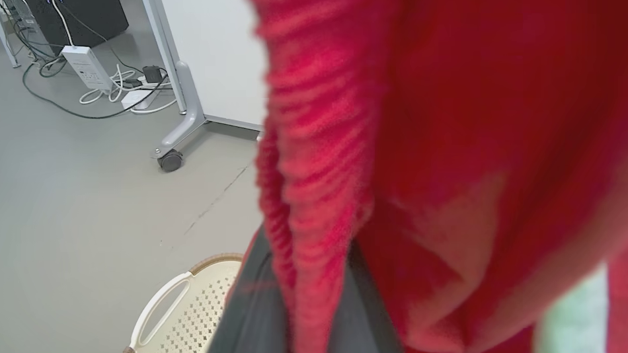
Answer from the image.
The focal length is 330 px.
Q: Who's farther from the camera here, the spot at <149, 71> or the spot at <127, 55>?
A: Of the spot at <149, 71> and the spot at <127, 55>, the one with the larger depth is the spot at <127, 55>.
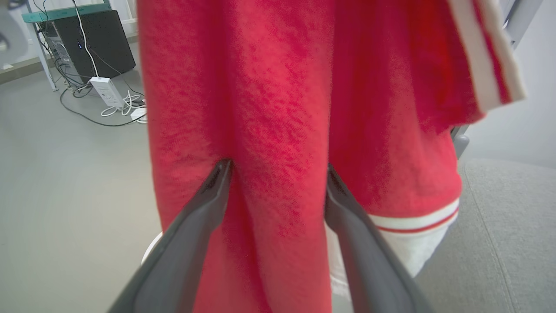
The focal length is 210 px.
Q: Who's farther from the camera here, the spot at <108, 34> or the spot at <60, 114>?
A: Of the spot at <108, 34> and the spot at <60, 114>, the one with the larger depth is the spot at <108, 34>.
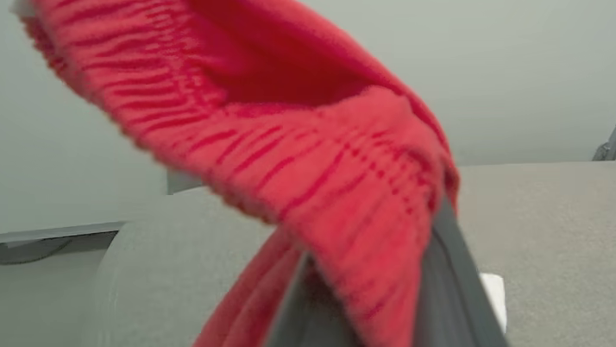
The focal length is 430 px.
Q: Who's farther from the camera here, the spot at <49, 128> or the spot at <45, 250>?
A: Of the spot at <49, 128> and the spot at <45, 250>, the one with the larger depth is the spot at <45, 250>.
